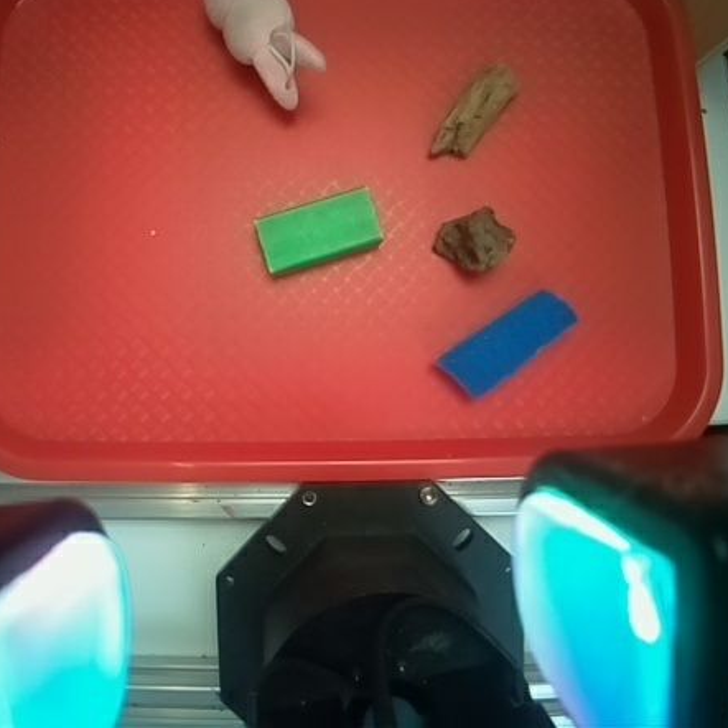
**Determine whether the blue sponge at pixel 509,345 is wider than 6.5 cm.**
no

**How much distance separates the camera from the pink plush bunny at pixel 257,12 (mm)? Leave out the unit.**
279

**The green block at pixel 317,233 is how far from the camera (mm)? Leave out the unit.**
291

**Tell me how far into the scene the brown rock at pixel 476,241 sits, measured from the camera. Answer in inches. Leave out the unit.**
10.8

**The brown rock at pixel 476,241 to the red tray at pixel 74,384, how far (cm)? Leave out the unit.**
22.6

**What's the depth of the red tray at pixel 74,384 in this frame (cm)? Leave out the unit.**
29.1

